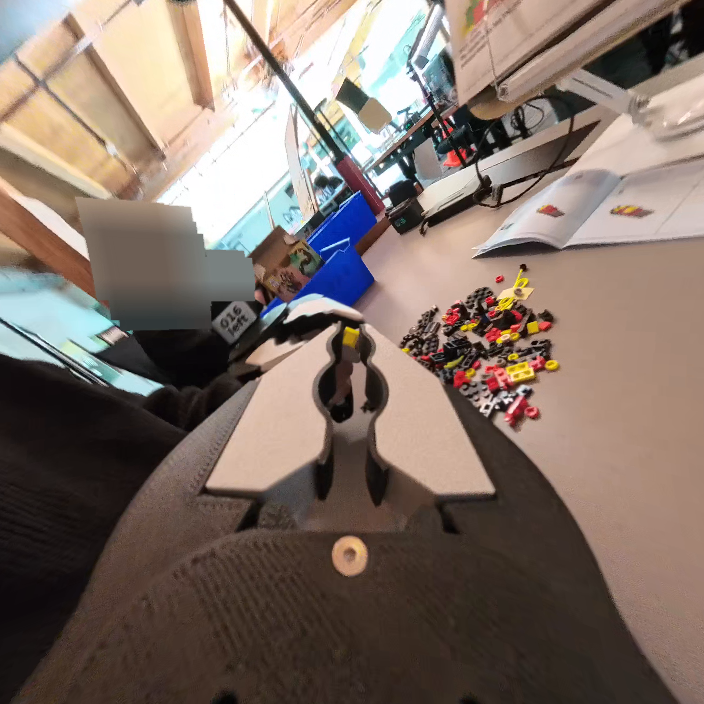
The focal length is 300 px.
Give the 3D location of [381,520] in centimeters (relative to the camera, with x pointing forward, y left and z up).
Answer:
(23.3, -2.4, -13.3)

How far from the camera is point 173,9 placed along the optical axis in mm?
3445

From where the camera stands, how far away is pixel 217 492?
6.4cm

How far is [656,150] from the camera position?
11.80 inches

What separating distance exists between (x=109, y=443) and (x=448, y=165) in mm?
4128

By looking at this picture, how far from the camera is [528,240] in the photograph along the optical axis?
32.2 cm

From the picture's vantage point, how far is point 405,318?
0.434 m

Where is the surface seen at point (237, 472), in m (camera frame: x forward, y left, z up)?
(0.067, 0.026, -0.027)

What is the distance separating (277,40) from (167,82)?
2003 millimetres

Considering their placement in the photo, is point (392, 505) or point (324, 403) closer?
point (392, 505)

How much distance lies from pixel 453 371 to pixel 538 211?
0.708 feet

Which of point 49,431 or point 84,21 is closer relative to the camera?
point 49,431

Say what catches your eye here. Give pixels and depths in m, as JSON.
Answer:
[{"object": "small yellow brick", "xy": [351, 336], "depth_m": 0.149}, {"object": "counter", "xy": [609, 419], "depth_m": 0.174}, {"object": "open instruction booklet", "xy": [609, 213], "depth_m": 0.285}]

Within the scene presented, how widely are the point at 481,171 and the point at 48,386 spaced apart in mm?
815

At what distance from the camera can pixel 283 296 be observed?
2.243 ft

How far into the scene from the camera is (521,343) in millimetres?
257

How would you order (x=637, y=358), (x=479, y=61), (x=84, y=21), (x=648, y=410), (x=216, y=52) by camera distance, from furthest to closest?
(x=216, y=52), (x=84, y=21), (x=479, y=61), (x=637, y=358), (x=648, y=410)

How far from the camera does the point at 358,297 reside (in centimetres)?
64.5
